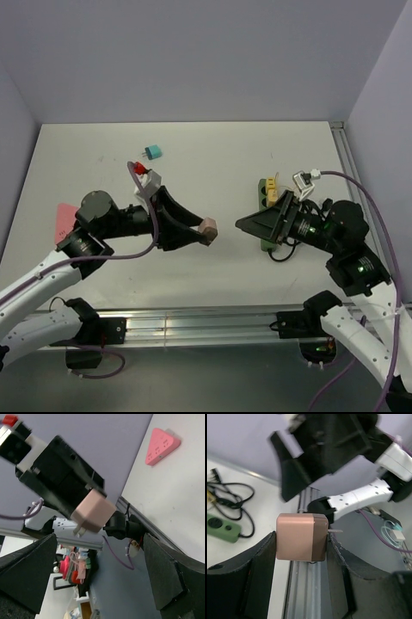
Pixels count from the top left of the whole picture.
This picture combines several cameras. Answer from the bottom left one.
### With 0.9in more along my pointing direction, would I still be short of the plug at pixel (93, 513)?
yes

